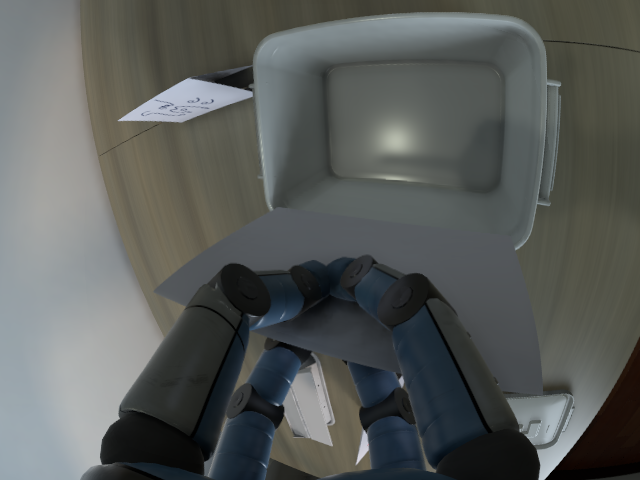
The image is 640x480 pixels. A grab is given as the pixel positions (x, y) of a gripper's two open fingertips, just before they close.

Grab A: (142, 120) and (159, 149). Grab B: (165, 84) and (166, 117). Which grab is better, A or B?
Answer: B

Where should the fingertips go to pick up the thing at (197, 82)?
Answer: [[148, 92], [155, 126]]

